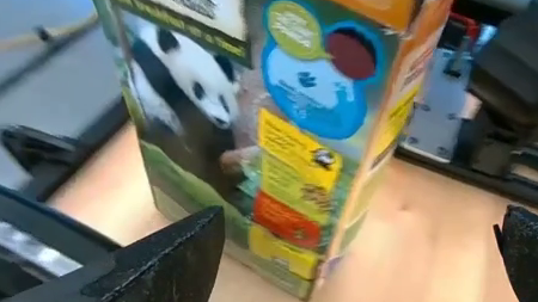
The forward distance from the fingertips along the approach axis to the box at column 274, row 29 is 4.1 cm.
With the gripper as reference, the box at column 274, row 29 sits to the left.
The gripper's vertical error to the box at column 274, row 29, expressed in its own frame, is 5.0 cm up.
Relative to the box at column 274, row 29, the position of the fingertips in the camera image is lower.
